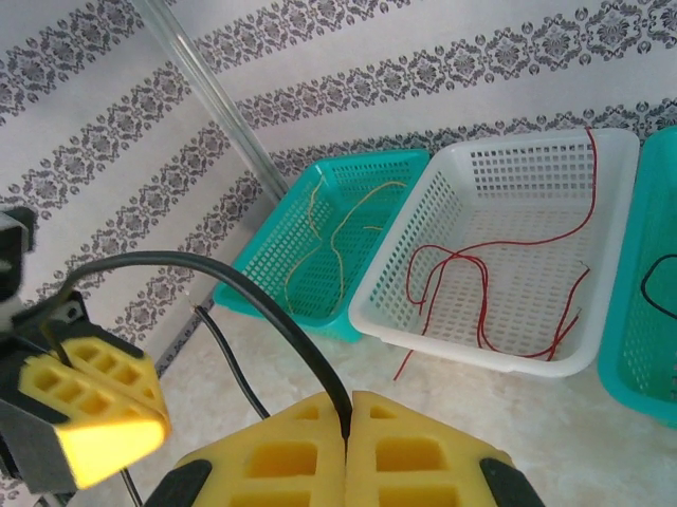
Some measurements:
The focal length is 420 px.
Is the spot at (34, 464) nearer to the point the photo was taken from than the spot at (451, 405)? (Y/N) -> Y.
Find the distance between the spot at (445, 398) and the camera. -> Depth: 48.8 centimeters.
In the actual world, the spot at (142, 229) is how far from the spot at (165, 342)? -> Estimated: 23.3 centimeters.
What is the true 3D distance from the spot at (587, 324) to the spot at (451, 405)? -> Best guess: 18.3 centimeters.
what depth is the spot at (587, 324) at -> 36.5 centimeters from the camera.
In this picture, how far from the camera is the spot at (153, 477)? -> Somewhere near 59.8 centimeters.
